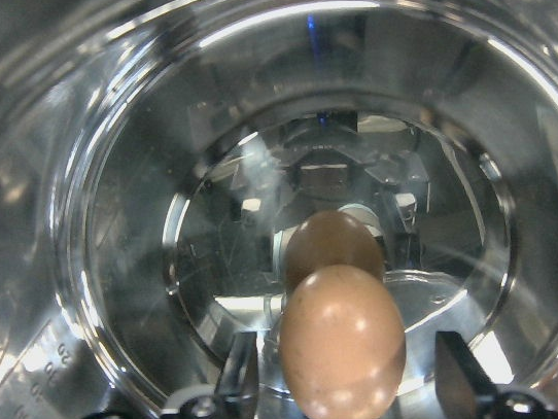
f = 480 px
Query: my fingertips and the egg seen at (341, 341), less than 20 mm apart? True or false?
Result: false
